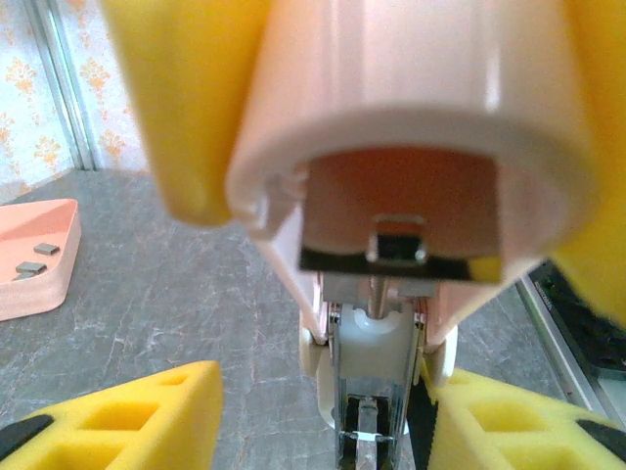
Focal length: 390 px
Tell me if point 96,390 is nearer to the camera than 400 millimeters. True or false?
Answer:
True.
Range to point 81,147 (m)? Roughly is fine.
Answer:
It's about 0.74 meters away.
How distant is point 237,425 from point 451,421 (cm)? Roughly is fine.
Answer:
Roughly 24 centimeters.
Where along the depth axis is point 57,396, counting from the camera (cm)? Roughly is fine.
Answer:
Close to 28 centimeters.
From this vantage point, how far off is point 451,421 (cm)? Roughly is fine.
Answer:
It's 6 centimeters away.
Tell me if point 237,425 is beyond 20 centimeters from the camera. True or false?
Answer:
True.
